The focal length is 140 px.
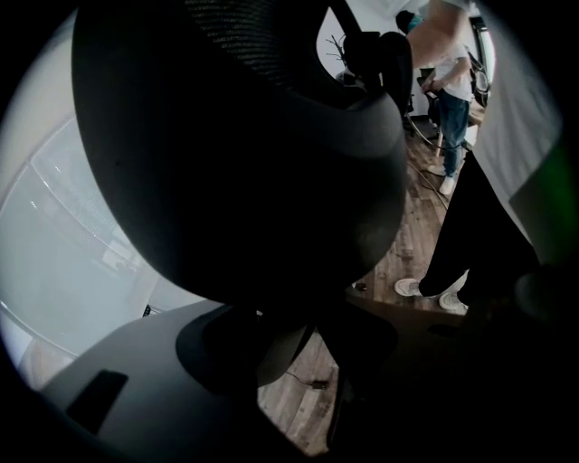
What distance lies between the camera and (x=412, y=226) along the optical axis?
0.920 metres

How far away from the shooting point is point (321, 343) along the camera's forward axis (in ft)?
2.608

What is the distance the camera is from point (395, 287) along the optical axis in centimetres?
76.2

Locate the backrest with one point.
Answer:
[236,153]

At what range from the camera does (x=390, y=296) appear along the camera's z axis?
0.755 m
